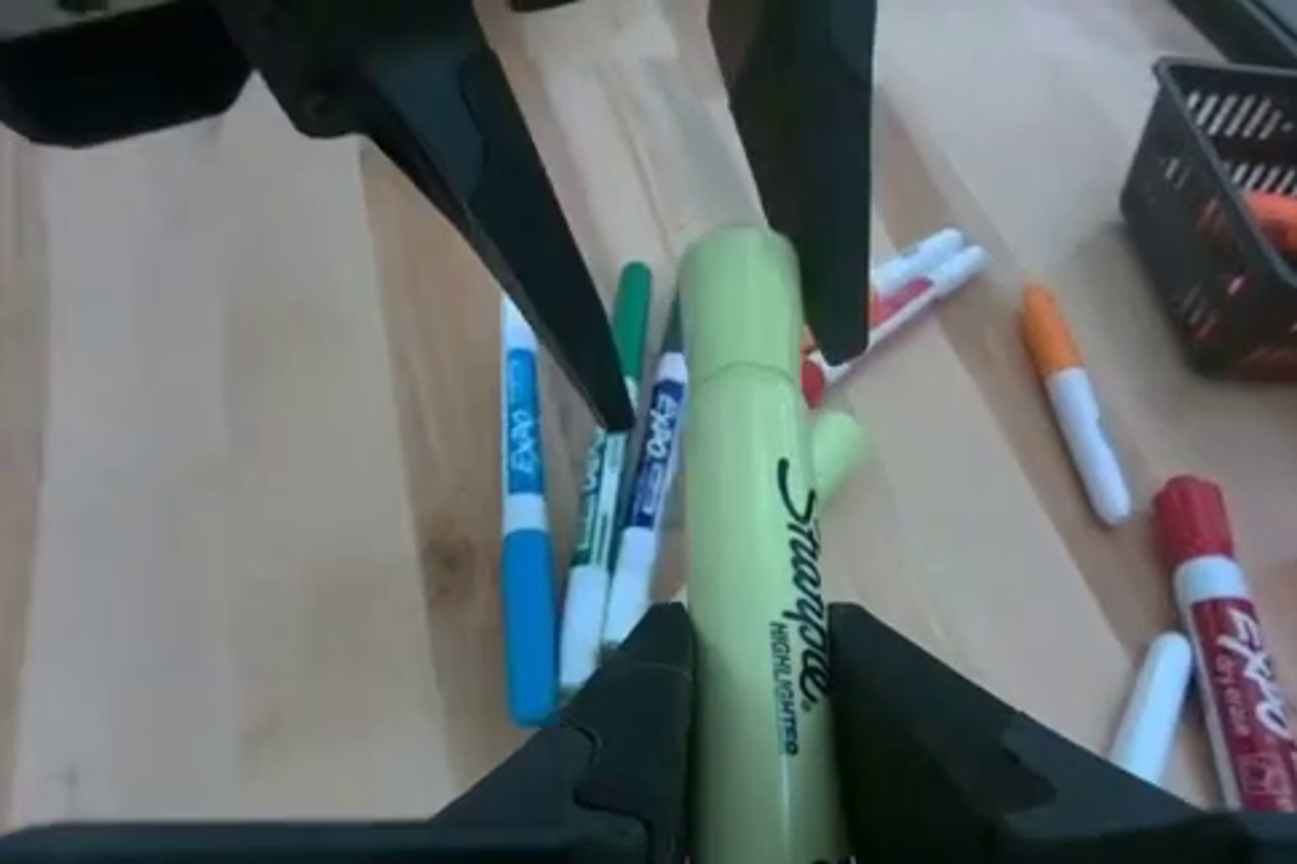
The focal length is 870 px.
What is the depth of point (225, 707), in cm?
19.2
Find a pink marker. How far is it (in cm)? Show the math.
Pixel: (1250, 734)
Opposite edges: (1196, 655), (1260, 639)
Span in the image = √((1260 − 1196)² + (655 − 639)²) = 66 px
True span ≈ 1.6 cm
Depth = focal length × true span ÷ span in the image = 870 × 1.6 ÷ 66 = 21.1 cm
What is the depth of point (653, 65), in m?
0.34
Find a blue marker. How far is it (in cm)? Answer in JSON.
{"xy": [525, 552], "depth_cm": 21.1}
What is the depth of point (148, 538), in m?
0.21
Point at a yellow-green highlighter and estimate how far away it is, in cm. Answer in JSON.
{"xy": [768, 859], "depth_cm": 8.3}
